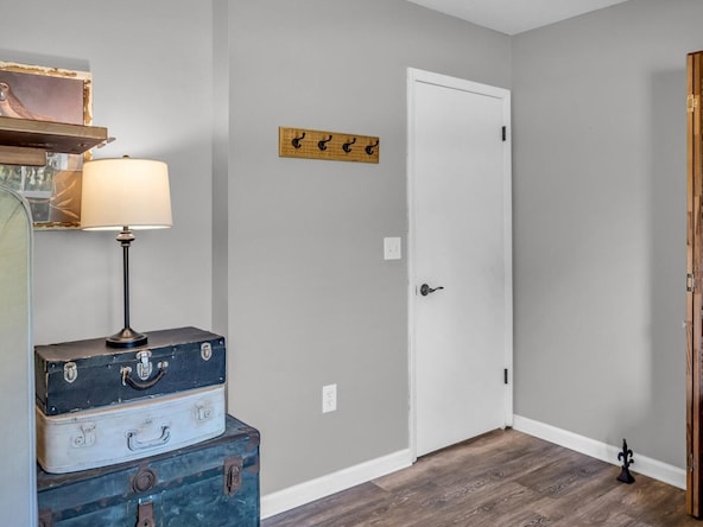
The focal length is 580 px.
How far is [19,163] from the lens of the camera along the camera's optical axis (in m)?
1.78

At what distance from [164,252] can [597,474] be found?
236 centimetres

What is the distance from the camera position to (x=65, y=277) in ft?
7.00

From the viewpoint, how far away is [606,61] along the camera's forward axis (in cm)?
307

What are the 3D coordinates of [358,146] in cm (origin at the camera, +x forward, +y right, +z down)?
(279, 3, -56)

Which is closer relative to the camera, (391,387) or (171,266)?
(171,266)

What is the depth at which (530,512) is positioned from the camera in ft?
8.37

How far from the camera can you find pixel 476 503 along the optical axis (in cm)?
263

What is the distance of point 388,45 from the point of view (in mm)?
2909

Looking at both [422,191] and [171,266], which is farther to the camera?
[422,191]

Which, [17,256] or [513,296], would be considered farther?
[513,296]

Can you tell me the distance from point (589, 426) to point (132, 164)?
270cm

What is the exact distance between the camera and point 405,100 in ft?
9.80

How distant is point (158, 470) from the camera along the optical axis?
1736 millimetres

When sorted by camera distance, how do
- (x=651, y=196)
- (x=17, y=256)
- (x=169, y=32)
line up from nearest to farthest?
(x=17, y=256) < (x=169, y=32) < (x=651, y=196)

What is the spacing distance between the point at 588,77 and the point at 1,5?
2.73 m

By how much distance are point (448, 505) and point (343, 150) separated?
1.70m

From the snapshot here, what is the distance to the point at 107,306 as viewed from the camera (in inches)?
87.8

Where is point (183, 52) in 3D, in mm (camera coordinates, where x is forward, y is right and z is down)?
(2396, -690, -866)

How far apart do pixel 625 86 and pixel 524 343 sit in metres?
1.54

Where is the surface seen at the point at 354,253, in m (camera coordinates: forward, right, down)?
(2.81, 0.01, -0.05)

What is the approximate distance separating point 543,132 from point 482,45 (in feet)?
2.00

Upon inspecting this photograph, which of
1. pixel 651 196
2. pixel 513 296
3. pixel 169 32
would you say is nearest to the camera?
pixel 169 32
